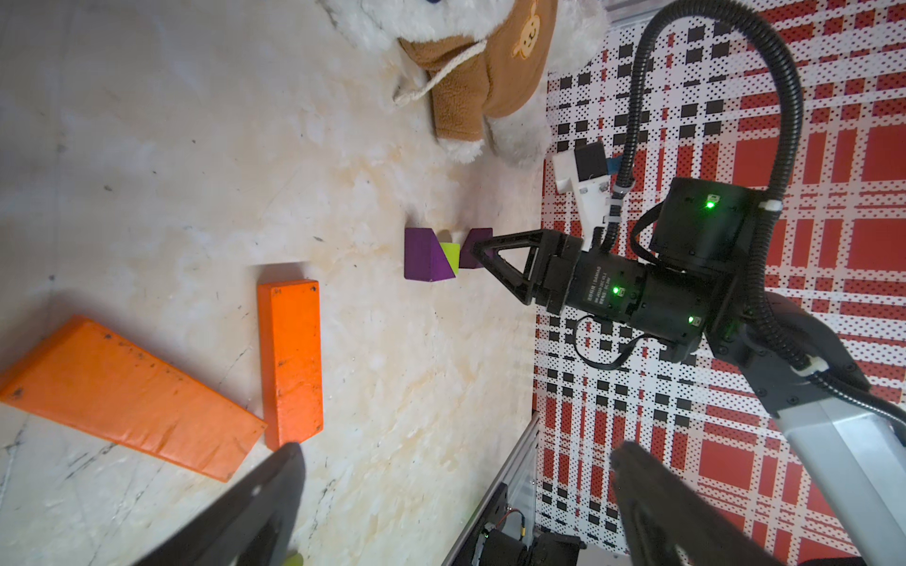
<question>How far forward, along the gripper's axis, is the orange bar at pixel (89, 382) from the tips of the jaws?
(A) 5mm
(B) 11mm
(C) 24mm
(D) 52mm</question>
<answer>C</answer>
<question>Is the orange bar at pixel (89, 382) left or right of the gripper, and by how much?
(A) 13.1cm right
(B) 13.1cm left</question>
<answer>B</answer>
